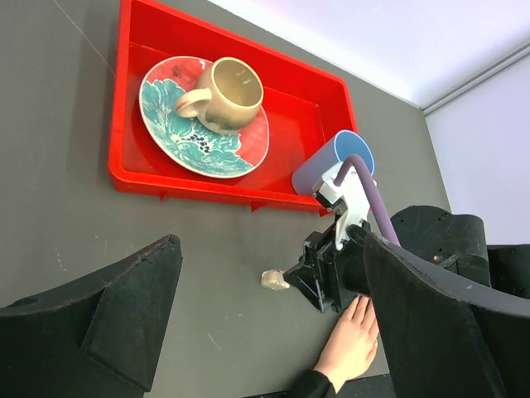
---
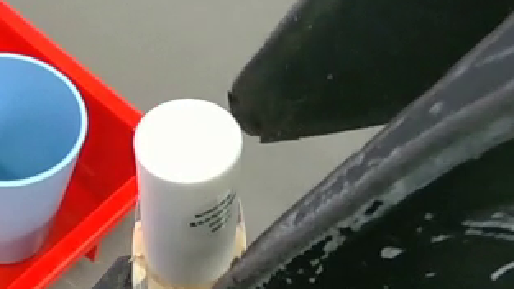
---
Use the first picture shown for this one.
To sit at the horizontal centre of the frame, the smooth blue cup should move left.
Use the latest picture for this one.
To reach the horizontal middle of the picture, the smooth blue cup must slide right.
